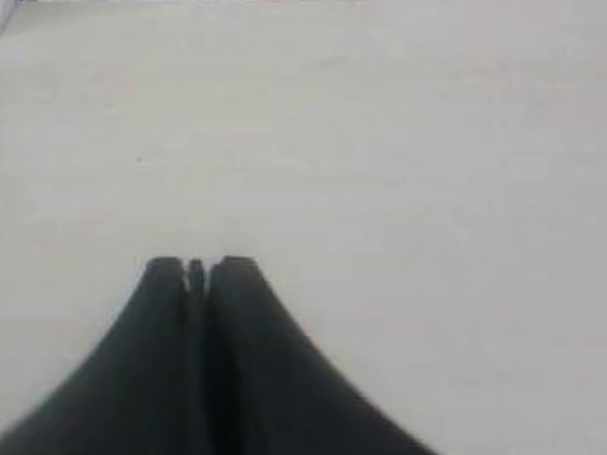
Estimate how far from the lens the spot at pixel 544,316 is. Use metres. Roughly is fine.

Approx. 0.40 metres

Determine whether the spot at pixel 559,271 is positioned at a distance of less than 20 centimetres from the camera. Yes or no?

No

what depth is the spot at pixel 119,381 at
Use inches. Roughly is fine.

Approx. 3 inches

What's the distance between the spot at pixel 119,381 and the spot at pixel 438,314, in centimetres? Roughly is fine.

Approx. 32 centimetres

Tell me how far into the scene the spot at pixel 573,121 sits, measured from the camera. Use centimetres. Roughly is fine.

Approx. 52 centimetres

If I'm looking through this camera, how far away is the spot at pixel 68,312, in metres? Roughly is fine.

Approx. 0.39 metres

